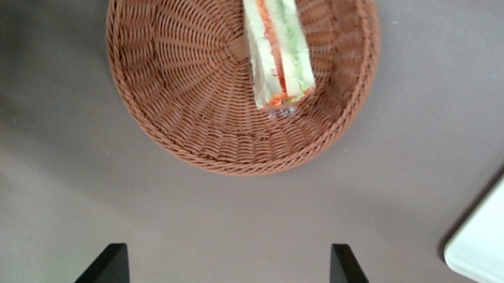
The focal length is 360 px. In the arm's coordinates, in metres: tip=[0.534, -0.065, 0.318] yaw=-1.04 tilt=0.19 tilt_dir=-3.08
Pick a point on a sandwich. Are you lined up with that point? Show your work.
Sandwich: at (282, 72)
Spot straight below the gripper: (269, 94)
Gap right in the picture ≈ 0.018 m
Gap up in the picture ≈ 0.047 m
Picture right, in the arm's axes = (cos(yaw), sin(yaw)) = (cos(-1.04), sin(-1.04)) = (0.506, -0.862)
Picture up, in the arm's axes = (-sin(yaw), cos(yaw)) = (0.862, 0.506)
Move = gap right * picture right + gap up * picture up = 0.018 * (0.506, -0.862) + 0.047 * (0.862, 0.506) = (0.050, 0.008) m
Goal = tip + move = (0.534, -0.065) + (0.050, 0.008) = (0.584, -0.057) m
Distance to move = sqrt(0.050^2 + 0.008^2) = 0.051 m
Lined up (within 0.02 m)? 0.051 >= 0.02, so no
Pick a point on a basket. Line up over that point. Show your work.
Basket: at (178, 53)
Spot straight below the gripper: (269, 94)
Gap right in the picture ≈ -0.109 m
Gap up in the picture ≈ 0.052 m
Picture right, in the arm's axes = (cos(yaw), sin(yaw)) = (cos(-1.04), sin(-1.04)) = (0.506, -0.862)
Picture up, in the arm's axes = (-sin(yaw), cos(yaw)) = (0.862, 0.506)
Move = gap right * picture right + gap up * picture up = -0.109 * (0.506, -0.862) + 0.052 * (0.862, 0.506) = (-0.010, 0.120) m
Goal = tip + move = (0.534, -0.065) + (-0.010, 0.120) = (0.524, 0.055) m
Distance to move = sqrt((-0.010)^2 + 0.120^2) = 0.120 m
Lined up before the move (within 0.02 m)? 0.120 >= 0.02, so no
